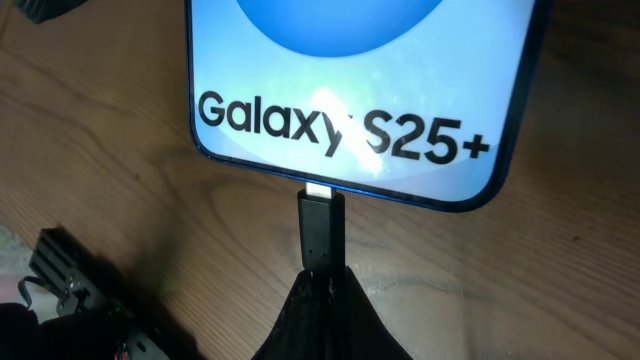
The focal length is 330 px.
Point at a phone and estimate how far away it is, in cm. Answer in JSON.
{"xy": [358, 94], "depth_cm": 7.0}
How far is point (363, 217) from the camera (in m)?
0.29
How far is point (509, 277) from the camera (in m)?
0.24
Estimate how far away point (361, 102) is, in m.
0.07
